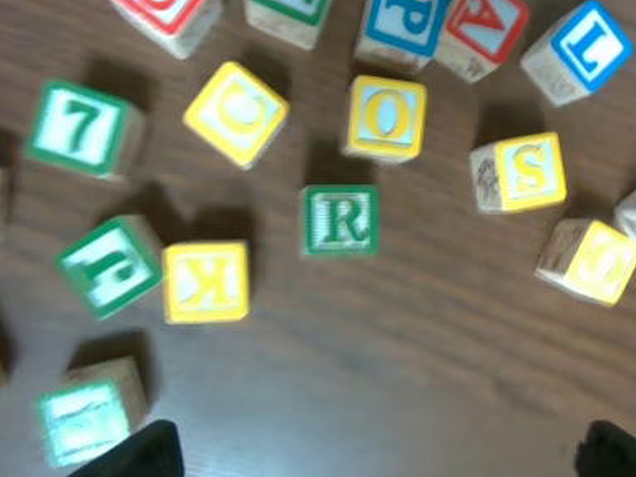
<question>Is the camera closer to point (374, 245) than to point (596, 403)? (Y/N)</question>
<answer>Y.</answer>
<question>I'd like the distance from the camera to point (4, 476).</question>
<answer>9.7 in.</answer>
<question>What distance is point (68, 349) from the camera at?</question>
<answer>9.7 in.</answer>
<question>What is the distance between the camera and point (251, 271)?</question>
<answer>9.9 in.</answer>
